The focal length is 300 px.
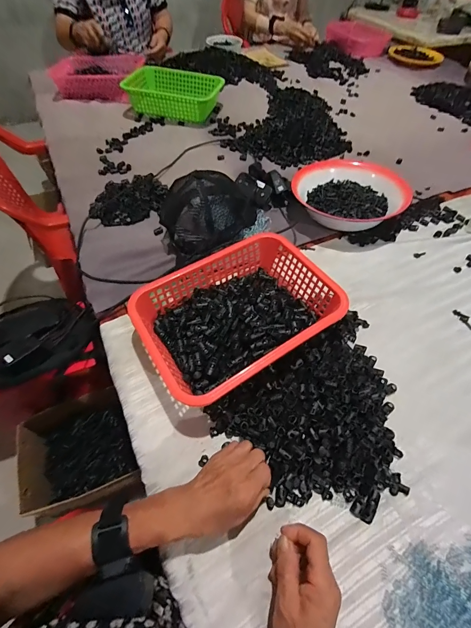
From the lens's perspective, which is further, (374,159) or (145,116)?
(145,116)

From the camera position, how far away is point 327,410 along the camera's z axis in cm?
41.7

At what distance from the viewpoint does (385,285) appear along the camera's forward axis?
0.59 m

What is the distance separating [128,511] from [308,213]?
63.4 cm

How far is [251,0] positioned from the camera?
4.638 ft

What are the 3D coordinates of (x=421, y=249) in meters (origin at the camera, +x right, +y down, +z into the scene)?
(0.400, -0.138, 0.652)

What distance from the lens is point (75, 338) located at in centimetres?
73.4

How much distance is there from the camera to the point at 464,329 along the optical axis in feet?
1.78

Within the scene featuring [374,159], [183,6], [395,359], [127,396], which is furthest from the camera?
[183,6]

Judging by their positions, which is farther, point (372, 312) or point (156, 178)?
point (156, 178)

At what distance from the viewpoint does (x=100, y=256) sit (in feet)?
1.99

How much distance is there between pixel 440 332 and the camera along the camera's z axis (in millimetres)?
543

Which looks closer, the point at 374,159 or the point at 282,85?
the point at 374,159

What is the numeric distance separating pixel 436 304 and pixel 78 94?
1.25m

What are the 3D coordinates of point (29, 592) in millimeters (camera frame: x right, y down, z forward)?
(-193, 260, 284)

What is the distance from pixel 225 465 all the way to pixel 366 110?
125.7 cm

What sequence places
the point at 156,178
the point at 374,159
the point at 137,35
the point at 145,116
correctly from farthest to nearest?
the point at 137,35 → the point at 145,116 → the point at 374,159 → the point at 156,178

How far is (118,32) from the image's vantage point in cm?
126.9

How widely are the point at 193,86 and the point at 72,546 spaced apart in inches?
46.62

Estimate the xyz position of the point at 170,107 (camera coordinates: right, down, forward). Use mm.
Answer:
(-201, -634, 935)

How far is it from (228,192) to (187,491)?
21.74 inches

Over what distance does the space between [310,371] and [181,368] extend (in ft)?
0.63

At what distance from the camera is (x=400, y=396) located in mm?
473
